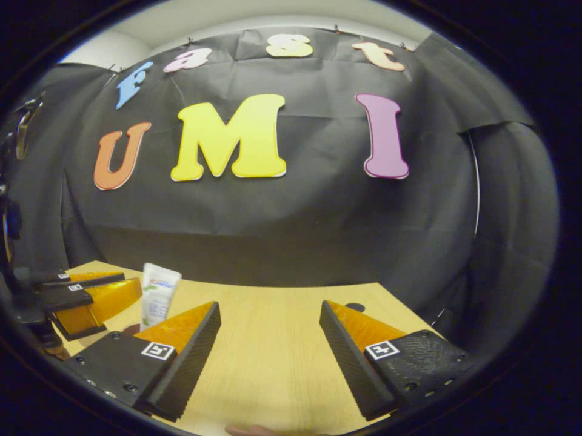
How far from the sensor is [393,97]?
46.0 centimetres

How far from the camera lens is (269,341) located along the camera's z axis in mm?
286

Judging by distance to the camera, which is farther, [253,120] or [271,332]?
[253,120]

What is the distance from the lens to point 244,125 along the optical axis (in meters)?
0.498

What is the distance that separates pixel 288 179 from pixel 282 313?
0.370 m

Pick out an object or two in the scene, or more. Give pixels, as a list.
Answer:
- toothpaste tube (158, 293)

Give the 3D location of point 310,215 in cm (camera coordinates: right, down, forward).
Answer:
(4.9, -0.8, 49.1)

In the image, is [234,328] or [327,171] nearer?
[234,328]

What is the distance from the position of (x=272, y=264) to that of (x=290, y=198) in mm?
206

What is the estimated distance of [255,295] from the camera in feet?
1.516

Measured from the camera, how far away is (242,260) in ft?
1.643

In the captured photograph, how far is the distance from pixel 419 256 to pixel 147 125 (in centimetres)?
106.9

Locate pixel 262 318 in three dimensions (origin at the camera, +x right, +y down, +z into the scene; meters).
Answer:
(-0.056, 0.244, 0.362)

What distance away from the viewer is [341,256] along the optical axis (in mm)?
510

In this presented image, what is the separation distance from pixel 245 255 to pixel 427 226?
54.3 cm

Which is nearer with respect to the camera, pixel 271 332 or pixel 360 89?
pixel 271 332

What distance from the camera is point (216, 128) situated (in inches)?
19.65

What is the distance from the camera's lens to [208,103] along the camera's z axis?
500 millimetres
